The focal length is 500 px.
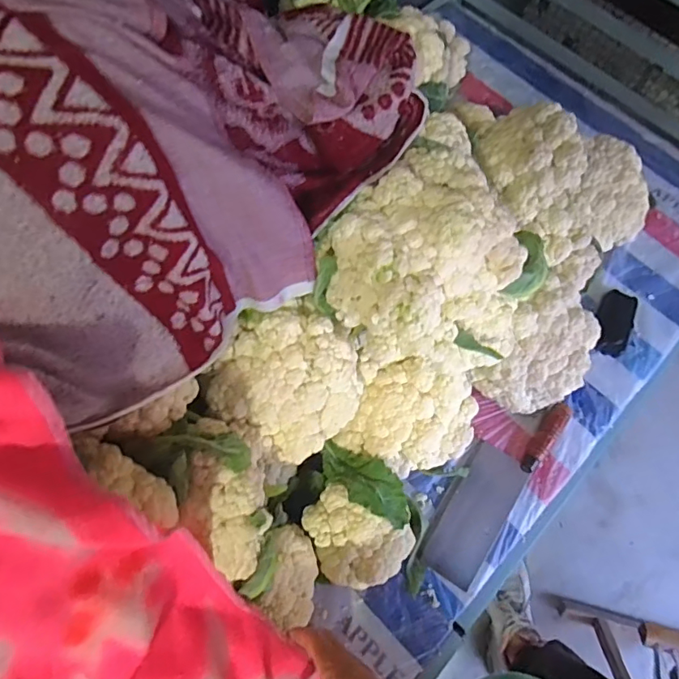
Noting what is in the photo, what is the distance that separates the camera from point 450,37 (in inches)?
33.20

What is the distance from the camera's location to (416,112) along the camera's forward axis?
1.757ft

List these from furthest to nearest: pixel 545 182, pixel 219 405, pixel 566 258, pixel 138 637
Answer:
pixel 566 258, pixel 545 182, pixel 219 405, pixel 138 637

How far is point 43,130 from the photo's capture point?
30.5 centimetres

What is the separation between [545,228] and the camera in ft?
2.316

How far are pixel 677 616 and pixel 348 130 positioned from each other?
3.822ft

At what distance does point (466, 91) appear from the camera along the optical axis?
932 mm

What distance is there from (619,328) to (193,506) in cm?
67.2

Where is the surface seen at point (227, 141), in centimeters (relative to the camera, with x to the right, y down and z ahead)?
(-9.6, -17.0, 42.8)

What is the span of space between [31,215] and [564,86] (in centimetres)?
100.0

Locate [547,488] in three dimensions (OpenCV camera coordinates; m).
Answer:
(0.290, 0.209, 0.697)

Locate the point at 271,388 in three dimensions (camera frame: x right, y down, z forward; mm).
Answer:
(-73, 53, 542)

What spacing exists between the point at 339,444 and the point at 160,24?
0.471m

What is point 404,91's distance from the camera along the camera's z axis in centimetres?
50.5

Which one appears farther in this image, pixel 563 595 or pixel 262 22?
pixel 563 595

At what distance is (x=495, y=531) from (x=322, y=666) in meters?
0.324

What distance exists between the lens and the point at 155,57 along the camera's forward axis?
35.0cm

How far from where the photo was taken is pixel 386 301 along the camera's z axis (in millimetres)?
488

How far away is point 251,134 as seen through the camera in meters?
0.457

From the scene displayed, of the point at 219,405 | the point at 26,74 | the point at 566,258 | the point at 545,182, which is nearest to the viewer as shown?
the point at 26,74

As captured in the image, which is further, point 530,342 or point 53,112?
point 530,342

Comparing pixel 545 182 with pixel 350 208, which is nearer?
pixel 350 208

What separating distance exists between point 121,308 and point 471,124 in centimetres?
62.1
